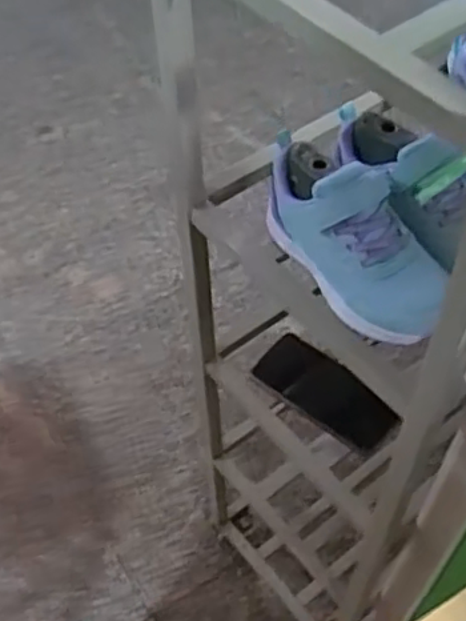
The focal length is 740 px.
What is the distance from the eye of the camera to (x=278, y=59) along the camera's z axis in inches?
85.25

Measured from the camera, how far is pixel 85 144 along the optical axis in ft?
6.63

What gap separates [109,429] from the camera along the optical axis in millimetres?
1481

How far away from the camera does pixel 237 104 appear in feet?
7.44

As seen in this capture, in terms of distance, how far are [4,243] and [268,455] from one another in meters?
0.86

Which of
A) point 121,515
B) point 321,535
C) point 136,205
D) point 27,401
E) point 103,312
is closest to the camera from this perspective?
point 321,535

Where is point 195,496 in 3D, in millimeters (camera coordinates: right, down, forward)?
(-71, 349, 1376)

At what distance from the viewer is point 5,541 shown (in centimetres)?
131.2

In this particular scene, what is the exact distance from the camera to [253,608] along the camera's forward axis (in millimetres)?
1251

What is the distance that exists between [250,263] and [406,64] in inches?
51.11

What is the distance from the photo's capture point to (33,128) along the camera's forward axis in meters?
2.04

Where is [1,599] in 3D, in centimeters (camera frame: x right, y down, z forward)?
(-40.0, 49.9, 127.1)

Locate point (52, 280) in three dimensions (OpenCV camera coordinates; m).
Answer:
(-0.415, -0.068, 1.729)

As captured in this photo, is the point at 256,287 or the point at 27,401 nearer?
the point at 27,401

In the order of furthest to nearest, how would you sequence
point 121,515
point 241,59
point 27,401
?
point 241,59 > point 27,401 > point 121,515

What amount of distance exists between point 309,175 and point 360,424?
1.680ft

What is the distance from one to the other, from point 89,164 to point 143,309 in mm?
527

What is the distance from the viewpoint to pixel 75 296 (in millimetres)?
1707

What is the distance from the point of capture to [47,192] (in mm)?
1934

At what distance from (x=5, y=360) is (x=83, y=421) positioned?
9.62 inches

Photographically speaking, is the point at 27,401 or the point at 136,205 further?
the point at 136,205

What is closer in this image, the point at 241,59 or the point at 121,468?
the point at 121,468

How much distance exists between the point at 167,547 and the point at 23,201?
3.341ft
